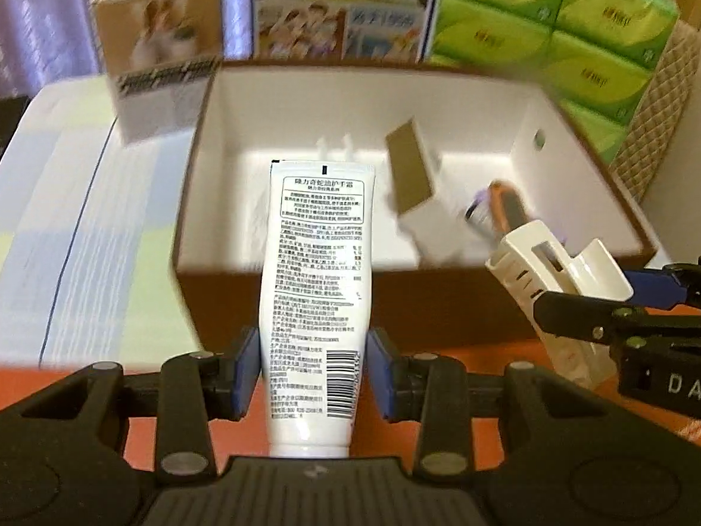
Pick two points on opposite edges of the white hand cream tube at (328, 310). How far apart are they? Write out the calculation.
Real span ≈ 4.0 cm
Edge pixels: (259, 306), (370, 313)
Span in pixels = √((370 − 259)² + (313 − 306)²) = 111 px
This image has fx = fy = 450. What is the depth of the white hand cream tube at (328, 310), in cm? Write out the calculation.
Distance from the camera = focal length × real span / span in pixels = 450 × 4.0 / 111 = 16.2 cm
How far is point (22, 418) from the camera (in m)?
0.063
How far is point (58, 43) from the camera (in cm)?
125.5
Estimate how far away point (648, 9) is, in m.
0.328
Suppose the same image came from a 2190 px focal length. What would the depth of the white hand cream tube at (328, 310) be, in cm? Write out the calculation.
Distance from the camera = focal length × real span / span in pixels = 2190 × 4.0 / 111 = 78.9 cm
